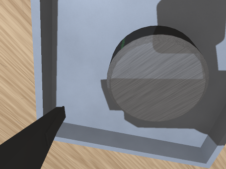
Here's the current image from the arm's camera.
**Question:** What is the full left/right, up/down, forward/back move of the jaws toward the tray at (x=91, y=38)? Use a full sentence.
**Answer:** My fingers reach the tray at (x=91, y=38) once I move 46 millimetres left, 38 millimetres up and 67 millimetres forward.

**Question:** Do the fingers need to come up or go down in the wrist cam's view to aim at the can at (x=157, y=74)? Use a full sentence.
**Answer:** Per the wrist feed, pointing the jaws at the can at (x=157, y=74) needs a move up.

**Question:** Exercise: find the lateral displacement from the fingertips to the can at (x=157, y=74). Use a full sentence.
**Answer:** Measured sideways from the fingers, the position of the can at (x=157, y=74) is 11 millimetres right.

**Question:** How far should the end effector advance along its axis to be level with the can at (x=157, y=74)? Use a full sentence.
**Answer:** For the fingertips to be even with the can at (x=157, y=74), the arm must advance 33 millimetres.

